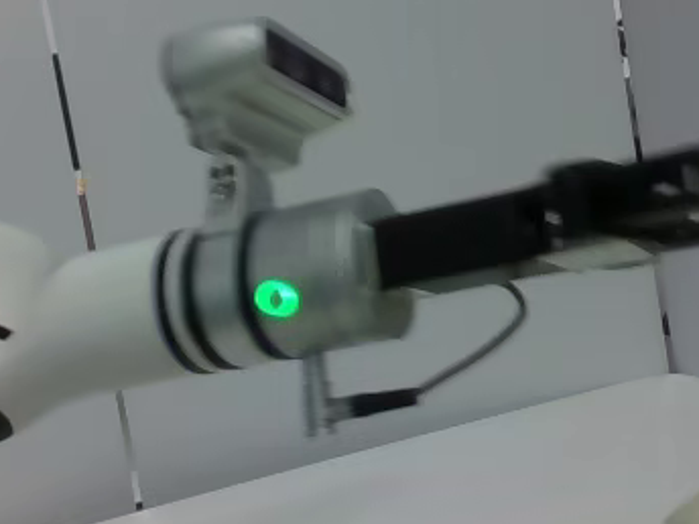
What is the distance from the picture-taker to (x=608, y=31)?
0.89 meters

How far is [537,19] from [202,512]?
1.359 ft

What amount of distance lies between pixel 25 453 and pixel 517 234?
482 millimetres

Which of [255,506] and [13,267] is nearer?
[13,267]

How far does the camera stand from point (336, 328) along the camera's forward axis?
50.1cm

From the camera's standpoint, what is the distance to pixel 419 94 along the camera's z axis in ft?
2.85

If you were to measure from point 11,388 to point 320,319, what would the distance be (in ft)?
0.47

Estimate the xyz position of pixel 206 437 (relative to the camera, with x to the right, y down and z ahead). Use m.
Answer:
(-0.099, 0.121, 0.867)

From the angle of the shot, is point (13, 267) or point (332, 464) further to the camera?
point (332, 464)

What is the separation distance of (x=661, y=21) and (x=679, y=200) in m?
0.43

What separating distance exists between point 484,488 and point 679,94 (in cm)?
30.6

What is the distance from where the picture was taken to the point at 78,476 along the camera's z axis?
0.85 metres

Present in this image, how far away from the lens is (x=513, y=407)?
0.91 m

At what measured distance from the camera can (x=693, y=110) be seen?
83.2 cm

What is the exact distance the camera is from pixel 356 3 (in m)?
0.85

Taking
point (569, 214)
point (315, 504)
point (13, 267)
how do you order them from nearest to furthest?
1. point (569, 214)
2. point (13, 267)
3. point (315, 504)

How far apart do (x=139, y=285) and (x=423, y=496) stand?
11.66 inches

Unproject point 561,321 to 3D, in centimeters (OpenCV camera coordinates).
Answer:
(15.8, 4.4, 91.4)

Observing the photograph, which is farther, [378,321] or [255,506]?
[255,506]

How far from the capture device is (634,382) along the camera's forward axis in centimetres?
92.2

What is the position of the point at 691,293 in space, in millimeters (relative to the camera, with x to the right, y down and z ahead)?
(247, 23, 886)

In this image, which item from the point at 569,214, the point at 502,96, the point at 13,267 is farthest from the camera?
the point at 502,96

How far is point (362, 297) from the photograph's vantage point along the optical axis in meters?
0.49
